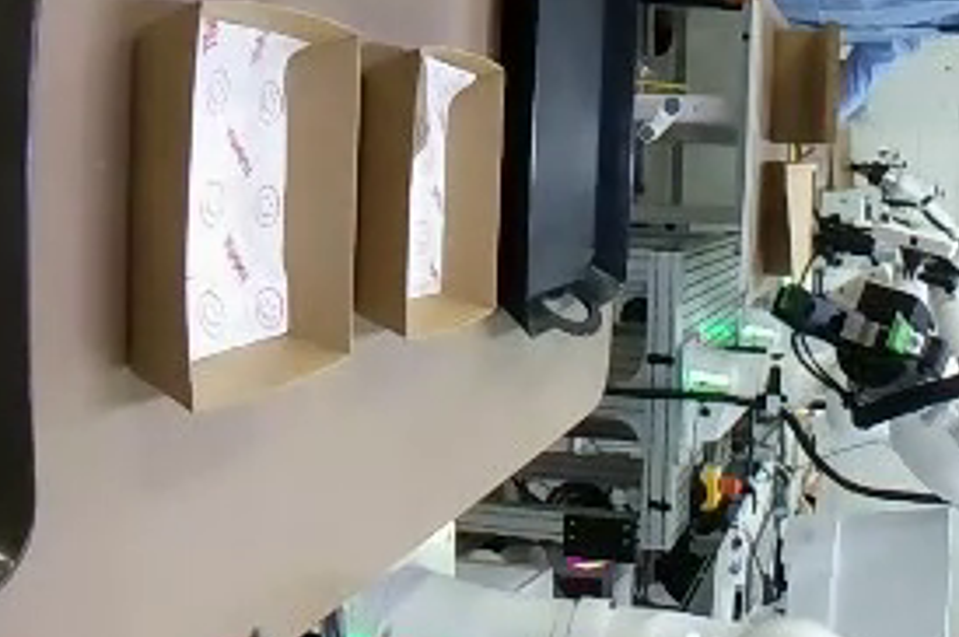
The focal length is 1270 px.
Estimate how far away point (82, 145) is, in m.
0.40
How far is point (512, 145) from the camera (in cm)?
82.0
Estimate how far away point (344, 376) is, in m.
0.62
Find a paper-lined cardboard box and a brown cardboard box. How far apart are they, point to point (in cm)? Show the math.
Paper-lined cardboard box: at (302, 246), depth ~ 54.0 cm
Brown cardboard box: at (323, 71), depth ~ 53.5 cm
Difference in the image plane ~ 7.7 cm
Depth difference = 54.0 - 53.5 = 0.5 cm
Straight-line distance = sqrt(difference in the image plane**2 + depth difference**2) = sqrt(7.7**2 + 0.5**2) = 7.7 cm
